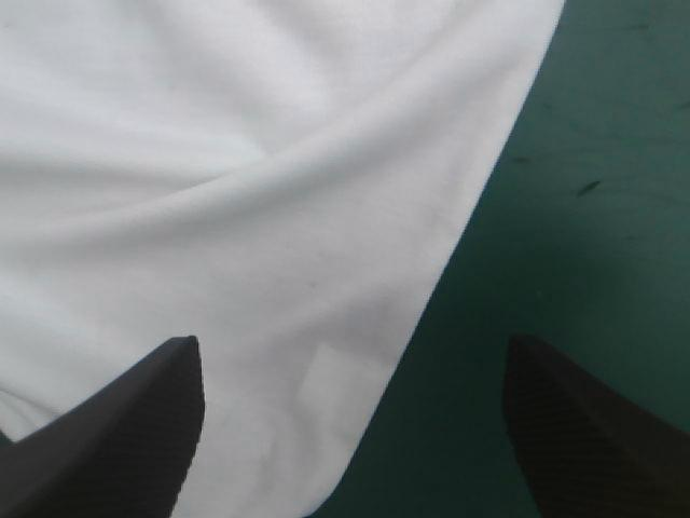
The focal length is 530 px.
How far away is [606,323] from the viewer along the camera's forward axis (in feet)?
0.482

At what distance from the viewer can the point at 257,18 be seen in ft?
0.492

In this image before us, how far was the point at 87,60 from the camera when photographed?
0.533 feet

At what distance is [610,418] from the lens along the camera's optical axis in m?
0.084

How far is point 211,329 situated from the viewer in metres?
0.172

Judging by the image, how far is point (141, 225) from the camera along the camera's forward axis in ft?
0.556

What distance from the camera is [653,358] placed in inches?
5.76

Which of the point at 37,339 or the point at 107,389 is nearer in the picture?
the point at 107,389

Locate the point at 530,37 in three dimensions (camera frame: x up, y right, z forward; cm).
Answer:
(5.0, 4.8, 13.7)

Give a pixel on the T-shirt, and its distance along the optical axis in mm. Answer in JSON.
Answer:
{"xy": [216, 163], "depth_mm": 160}

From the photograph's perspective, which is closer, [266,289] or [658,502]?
[658,502]

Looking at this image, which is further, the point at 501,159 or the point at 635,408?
the point at 501,159

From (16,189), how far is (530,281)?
0.163m

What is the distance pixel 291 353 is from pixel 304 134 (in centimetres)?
6.8

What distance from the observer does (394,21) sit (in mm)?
142

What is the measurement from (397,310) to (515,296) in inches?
1.34

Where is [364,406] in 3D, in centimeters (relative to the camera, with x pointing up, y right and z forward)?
(-5.4, 0.7, 16.7)

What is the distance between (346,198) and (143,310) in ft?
0.257
